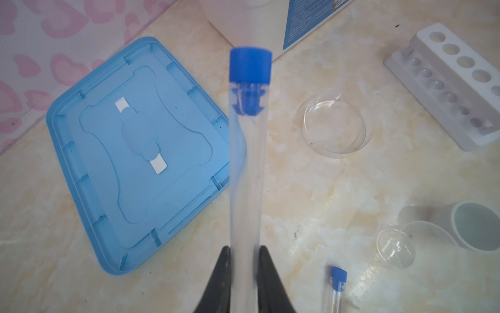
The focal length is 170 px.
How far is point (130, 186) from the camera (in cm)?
26.4
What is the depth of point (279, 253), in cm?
21.5
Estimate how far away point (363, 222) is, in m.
0.213
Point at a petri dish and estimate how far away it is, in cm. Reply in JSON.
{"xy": [336, 132], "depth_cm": 25.2}
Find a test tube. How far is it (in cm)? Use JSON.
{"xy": [250, 61], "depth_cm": 5.6}
